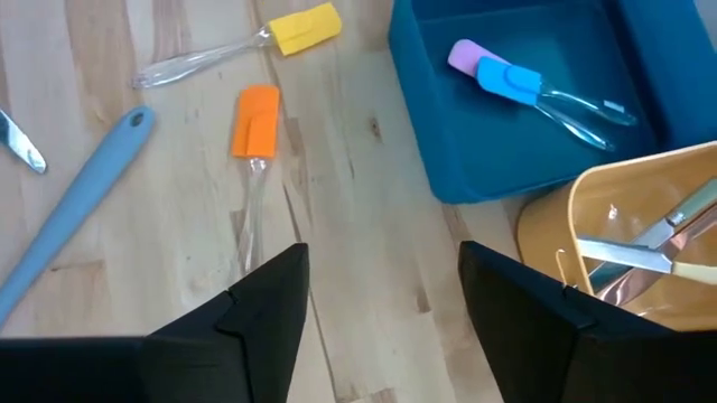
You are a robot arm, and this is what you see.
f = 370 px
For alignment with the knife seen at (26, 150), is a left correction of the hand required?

yes

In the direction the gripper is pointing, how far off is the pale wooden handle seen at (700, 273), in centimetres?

The pale wooden handle seen at (700, 273): 13.4 cm.

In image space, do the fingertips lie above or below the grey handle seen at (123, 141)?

In the image, the fingertips are below the grey handle seen at (123, 141).

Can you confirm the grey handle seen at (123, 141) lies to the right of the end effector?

no

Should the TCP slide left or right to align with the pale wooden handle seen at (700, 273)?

right

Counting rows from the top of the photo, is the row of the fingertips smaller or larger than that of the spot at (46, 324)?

The row number is smaller for the fingertips.

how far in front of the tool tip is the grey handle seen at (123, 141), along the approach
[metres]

That'd be 0.158 m.

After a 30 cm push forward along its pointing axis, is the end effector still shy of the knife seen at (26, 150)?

no

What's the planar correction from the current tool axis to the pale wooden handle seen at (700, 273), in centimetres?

Shift 24.2 cm right and 8.9 cm down.

